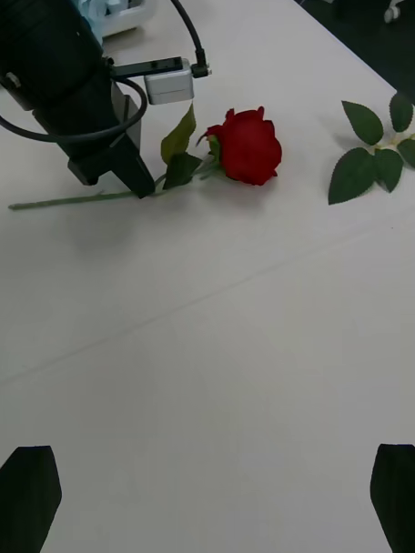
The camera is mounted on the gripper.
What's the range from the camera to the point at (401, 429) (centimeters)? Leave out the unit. 26.8
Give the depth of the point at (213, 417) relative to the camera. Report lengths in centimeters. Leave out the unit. 28.6
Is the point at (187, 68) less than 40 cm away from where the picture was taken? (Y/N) Y
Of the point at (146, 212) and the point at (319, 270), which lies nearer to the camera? point at (319, 270)
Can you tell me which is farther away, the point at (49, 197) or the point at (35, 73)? point at (49, 197)
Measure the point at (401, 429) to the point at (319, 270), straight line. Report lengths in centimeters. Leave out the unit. 14.7
